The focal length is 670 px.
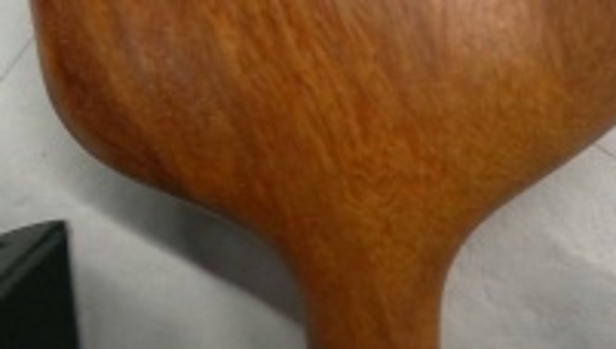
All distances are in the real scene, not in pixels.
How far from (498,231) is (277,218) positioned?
0.050m

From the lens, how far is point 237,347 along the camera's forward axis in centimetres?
11.1

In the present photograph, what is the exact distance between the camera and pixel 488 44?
0.079 m

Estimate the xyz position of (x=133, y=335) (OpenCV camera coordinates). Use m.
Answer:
(-0.030, 0.027, 0.111)

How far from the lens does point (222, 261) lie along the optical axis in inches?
4.45

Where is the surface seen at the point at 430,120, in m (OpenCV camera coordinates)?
(0.014, -0.006, 0.079)

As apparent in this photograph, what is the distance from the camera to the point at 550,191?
11.5cm

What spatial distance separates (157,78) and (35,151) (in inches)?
1.89

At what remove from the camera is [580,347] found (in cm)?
11.1

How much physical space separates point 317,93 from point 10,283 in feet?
0.132

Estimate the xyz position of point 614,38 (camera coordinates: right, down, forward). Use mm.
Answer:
(37, -16, 82)

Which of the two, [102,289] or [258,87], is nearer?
[258,87]

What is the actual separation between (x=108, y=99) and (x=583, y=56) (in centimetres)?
5.8

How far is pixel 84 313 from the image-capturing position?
4.38 inches

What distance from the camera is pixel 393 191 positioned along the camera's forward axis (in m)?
0.079

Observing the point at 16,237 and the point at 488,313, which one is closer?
the point at 16,237

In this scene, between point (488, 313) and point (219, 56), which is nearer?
point (219, 56)

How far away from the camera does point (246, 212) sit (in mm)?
82

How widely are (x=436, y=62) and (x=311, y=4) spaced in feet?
0.052

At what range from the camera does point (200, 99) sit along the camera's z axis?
0.258 feet
